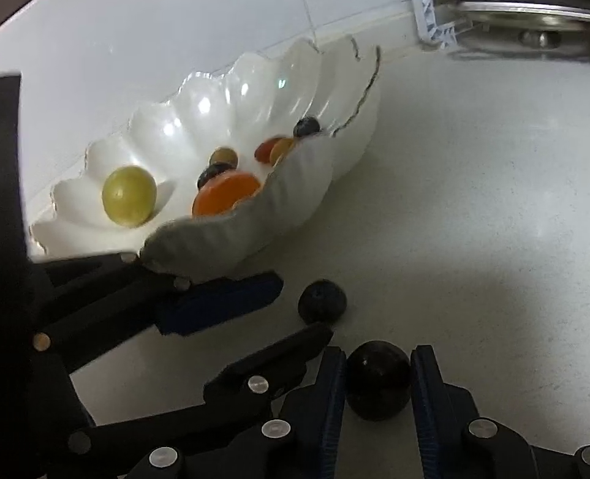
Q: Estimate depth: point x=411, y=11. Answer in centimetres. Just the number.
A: 41.3
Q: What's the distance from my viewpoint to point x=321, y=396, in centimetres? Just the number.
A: 9.2
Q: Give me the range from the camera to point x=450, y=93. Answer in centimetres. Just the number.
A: 30.1
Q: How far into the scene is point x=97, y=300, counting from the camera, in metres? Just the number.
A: 0.131
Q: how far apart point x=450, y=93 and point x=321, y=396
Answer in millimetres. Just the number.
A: 300
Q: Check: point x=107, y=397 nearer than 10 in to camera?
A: Yes.
